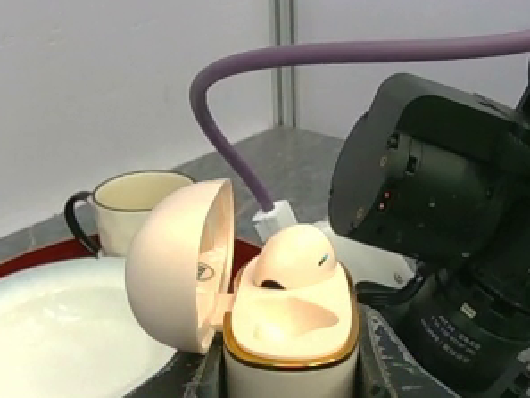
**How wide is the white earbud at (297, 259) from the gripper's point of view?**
1.4 cm

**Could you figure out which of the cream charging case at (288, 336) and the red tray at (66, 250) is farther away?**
the red tray

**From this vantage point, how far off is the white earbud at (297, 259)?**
12.9 cm

